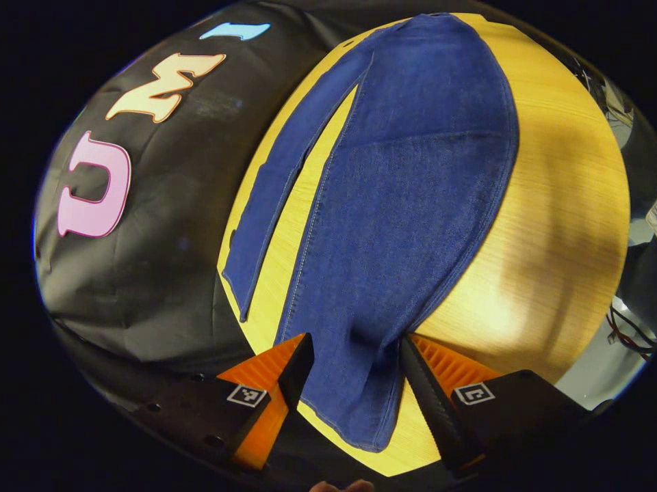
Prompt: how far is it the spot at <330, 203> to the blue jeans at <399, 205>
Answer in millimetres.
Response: 84 millimetres

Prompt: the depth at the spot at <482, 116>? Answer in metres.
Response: 0.101 metres

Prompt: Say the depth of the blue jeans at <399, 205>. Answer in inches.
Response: 6.0 inches

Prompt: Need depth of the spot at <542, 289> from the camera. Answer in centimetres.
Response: 6.8 centimetres

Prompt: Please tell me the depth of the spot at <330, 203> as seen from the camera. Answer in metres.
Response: 0.217 metres

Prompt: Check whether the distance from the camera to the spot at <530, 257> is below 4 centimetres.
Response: no

